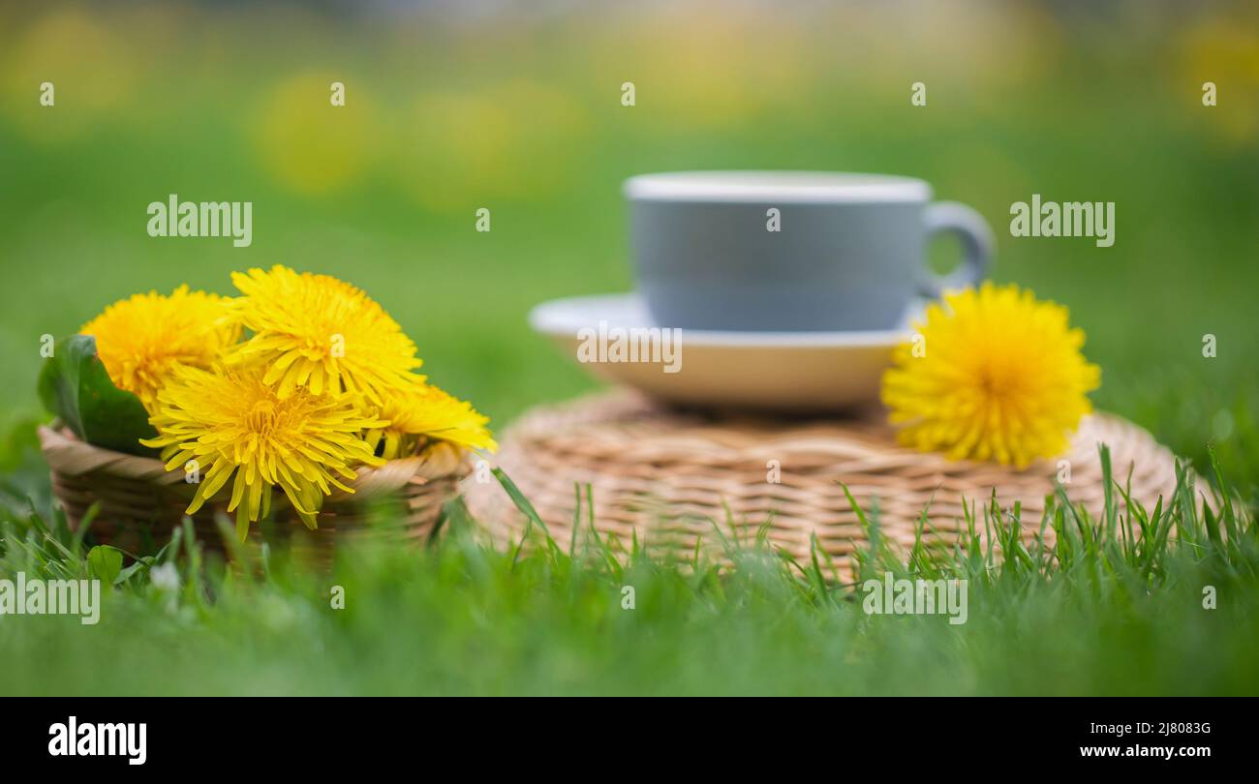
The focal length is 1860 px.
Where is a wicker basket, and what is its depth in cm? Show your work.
Location: (811, 464)
Opposite edges: (469, 489), (1174, 478)
Size in pixels = sqrt((1174 - 469)^2 + (489 - 478)^2) = 705 px
Physical size: about 21.5 cm
Depth = focal length * physical size / size in pixels = 1860 * 21.5 / 705 = 56.7 cm
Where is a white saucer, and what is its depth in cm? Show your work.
Location: (733, 359)
Opposite edges: (529, 321), (880, 377)
Size in pixels = sqrt((880 - 529)^2 + (377 - 321)^2) = 355 px
Physical size: about 11.5 cm
Depth = focal length * physical size / size in pixels = 1860 * 11.5 / 355 = 60.3 cm
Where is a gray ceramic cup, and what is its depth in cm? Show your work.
Location: (798, 259)
Opposite edges: (632, 247), (990, 250)
Size in pixels = sqrt((990 - 632)^2 + (250 - 247)^2) = 358 px
Physical size: about 11.8 cm
Depth = focal length * physical size / size in pixels = 1860 * 11.8 / 358 = 61.3 cm
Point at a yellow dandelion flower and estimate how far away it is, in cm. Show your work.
Location: (260, 439)
Opposite edges: (154, 417), (383, 462)
Size in pixels = sqrt((383 - 154)^2 + (462 - 417)^2) = 233 px
Physical size: about 6.3 cm
Depth = focal length * physical size / size in pixels = 1860 * 6.3 / 233 = 50.3 cm
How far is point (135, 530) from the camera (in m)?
0.530
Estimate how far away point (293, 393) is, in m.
0.508
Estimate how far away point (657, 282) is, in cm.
62.7
